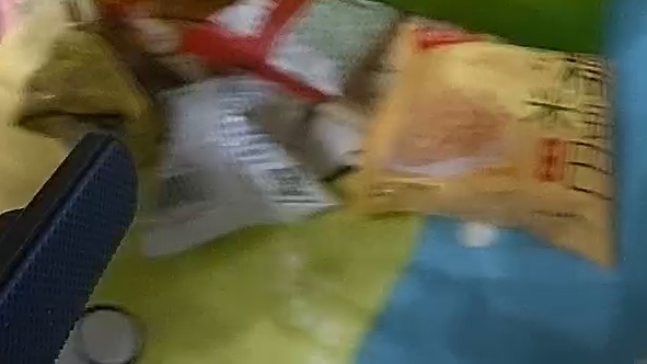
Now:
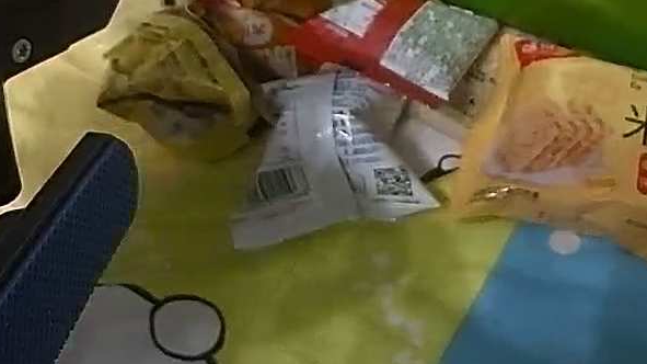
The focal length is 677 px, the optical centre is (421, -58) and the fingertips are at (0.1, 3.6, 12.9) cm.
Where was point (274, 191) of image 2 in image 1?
[178, 197]
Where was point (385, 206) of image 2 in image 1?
[287, 207]
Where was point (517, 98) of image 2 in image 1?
[419, 88]
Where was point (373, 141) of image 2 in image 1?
[267, 142]
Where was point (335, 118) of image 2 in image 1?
[225, 122]
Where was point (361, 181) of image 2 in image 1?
[257, 183]
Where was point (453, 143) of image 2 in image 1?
[359, 137]
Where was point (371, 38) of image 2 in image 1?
[263, 38]
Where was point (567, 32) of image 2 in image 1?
[472, 16]
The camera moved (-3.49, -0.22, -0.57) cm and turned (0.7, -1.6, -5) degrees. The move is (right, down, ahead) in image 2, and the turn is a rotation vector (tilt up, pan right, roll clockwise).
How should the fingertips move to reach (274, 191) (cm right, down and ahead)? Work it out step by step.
Same point in image 1: (178, 197)
Lens distortion: too large to triangulate
Depth by eye ~ 21.5 cm
Right of the camera ~ -5.0 cm
Down from the camera ~ 8.4 cm
From the fingertips = (right, down, depth) - fingertips = (-5.0, 8.4, 21.5) - (0.1, 3.6, 12.9) = (-5.1, 4.8, 8.6) cm
If I closed now, would that point be between the fingertips? no
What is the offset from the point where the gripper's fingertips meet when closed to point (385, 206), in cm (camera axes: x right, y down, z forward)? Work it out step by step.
Same point in image 1: (287, 207)
Lens distortion: too large to triangulate
Depth by eye ~ 21.9 cm
Right of the camera ~ -1.2 cm
Down from the camera ~ 9.0 cm
From the fingertips = (right, down, depth) - fingertips = (-1.2, 9.0, 21.9) - (0.1, 3.6, 12.9) = (-1.3, 5.4, 9.0) cm
If I closed now, would that point be between the fingertips? no
